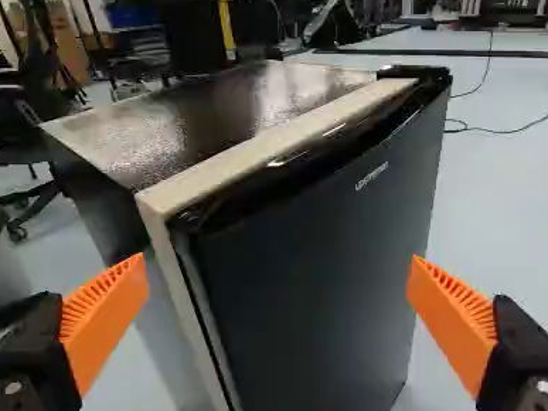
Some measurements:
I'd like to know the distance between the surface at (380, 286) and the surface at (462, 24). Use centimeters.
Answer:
685.8
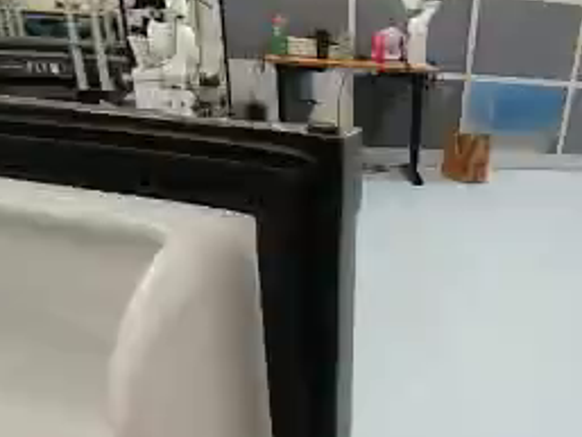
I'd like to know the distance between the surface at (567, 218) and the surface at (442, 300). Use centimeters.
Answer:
150.5
